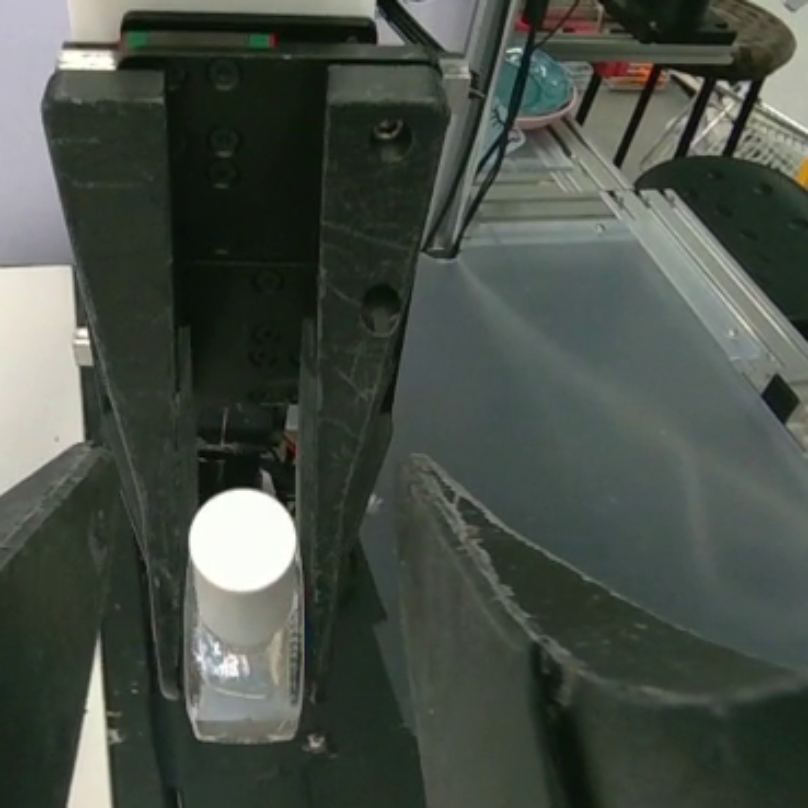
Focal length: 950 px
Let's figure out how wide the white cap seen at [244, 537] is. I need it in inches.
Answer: About 0.6 in
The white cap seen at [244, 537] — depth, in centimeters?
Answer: About 13.7 cm
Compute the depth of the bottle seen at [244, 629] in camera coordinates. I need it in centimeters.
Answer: About 14.4 cm
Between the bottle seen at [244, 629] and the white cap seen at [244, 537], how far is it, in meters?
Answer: About 0.017 m
